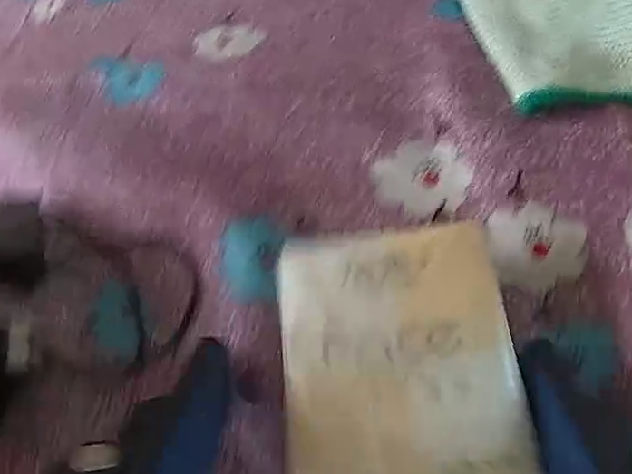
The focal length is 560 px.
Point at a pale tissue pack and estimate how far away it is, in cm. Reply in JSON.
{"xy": [408, 425], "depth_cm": 10.1}
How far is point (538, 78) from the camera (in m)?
0.153
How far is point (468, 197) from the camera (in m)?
0.145
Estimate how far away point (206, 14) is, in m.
0.211
